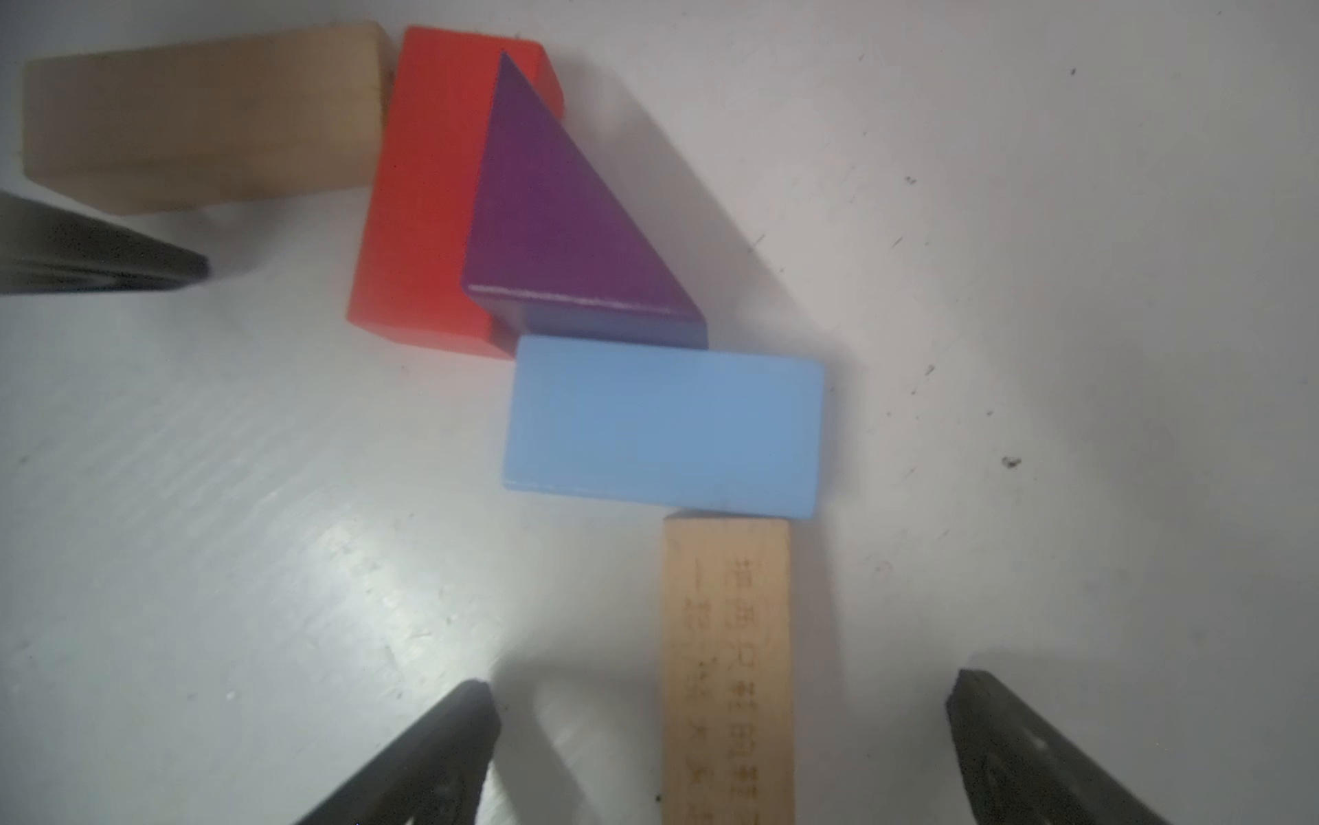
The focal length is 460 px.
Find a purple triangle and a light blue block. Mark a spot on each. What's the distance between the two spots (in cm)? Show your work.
Purple triangle: pixel (565, 270), depth ~ 7.9 cm
Light blue block: pixel (652, 425), depth ~ 8.7 cm
Offset in the image plane ~ 2.9 cm
Depth offset = 8.7 - 7.9 = 0.8 cm
Distance = sqrt(offset in the image plane**2 + depth offset**2) = sqrt(2.9**2 + 0.8**2) = 3.0 cm
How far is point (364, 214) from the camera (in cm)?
10.4
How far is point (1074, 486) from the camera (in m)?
0.10
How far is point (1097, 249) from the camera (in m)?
0.10
